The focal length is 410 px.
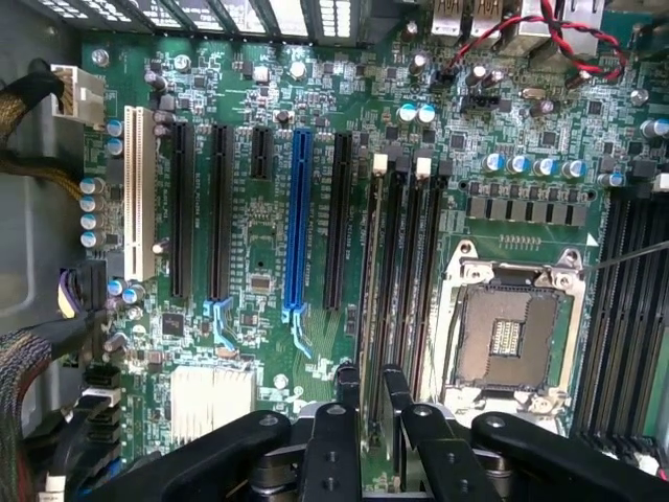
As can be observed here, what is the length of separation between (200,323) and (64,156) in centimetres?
10.9

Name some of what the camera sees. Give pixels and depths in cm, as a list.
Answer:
- ram [370, 314]: 22.0 cm
- open processor socket [509, 336]: 22.0 cm
- motherboard [252, 241]: 21.8 cm
- white latch [379, 161]: 19.3 cm

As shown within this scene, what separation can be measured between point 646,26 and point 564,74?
0.038 m

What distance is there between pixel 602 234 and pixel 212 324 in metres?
0.212

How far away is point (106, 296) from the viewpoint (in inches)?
8.70

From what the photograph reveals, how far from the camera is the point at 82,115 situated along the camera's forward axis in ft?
0.625

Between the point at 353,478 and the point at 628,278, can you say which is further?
the point at 628,278

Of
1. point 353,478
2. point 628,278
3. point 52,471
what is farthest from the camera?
point 628,278

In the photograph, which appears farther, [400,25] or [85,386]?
[85,386]

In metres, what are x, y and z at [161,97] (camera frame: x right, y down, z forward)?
(-0.087, -0.079, 0.206)

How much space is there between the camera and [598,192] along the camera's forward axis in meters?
0.209

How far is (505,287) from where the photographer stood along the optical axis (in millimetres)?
215

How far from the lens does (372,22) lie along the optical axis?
0.199 meters

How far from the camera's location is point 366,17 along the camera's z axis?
0.170m

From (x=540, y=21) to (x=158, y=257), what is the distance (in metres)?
0.213

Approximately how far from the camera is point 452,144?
207 millimetres

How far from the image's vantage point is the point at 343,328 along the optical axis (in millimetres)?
223

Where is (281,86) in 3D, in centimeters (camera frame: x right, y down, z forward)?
(-2.6, -8.5, 20.6)
